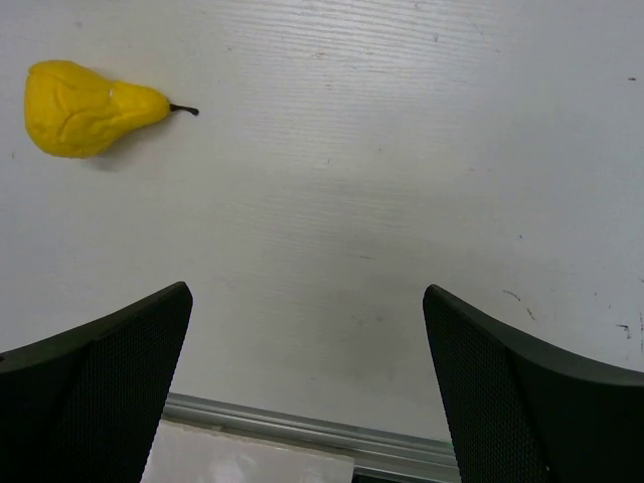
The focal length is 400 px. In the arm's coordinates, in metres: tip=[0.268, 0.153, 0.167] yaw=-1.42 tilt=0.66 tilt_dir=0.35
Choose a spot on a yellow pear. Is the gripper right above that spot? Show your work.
Yellow pear: at (87, 108)
Spot straight below the gripper: (344, 221)
Error right in the image ≈ -0.163 m
Error up in the image ≈ 0.077 m
Image right, in the arm's axes = (cos(yaw), sin(yaw)) = (cos(-1.42), sin(-1.42)) = (0.150, -0.989)
Image up, in the arm's axes = (-sin(yaw), cos(yaw)) = (0.989, 0.150)
Move = error right * image right + error up * image up = -0.163 * (0.150, -0.989) + 0.077 * (0.989, 0.150) = (0.052, 0.173) m
Goal = tip + move = (0.268, 0.153) + (0.052, 0.173) = (0.320, 0.326) m
Distance to move = sqrt(0.052^2 + 0.173^2) = 0.181 m
Lined up (within 0.02 m)? 0.181 >= 0.02, so no
